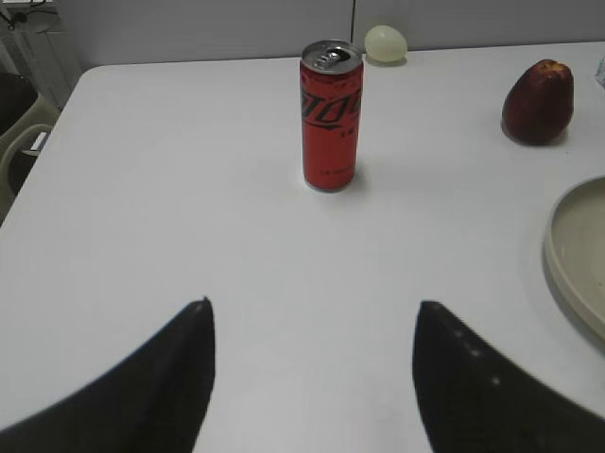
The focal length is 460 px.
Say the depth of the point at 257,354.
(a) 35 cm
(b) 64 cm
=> a
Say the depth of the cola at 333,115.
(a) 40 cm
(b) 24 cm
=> a
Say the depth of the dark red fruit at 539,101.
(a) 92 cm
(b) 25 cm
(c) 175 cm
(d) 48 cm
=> d
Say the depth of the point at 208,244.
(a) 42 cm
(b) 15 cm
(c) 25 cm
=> a
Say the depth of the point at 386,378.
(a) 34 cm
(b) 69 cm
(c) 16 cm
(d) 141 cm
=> a
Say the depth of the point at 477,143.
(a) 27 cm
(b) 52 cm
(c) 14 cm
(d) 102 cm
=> b
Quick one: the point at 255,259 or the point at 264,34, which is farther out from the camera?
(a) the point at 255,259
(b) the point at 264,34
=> b
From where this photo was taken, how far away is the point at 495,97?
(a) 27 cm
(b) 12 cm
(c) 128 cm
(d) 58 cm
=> d
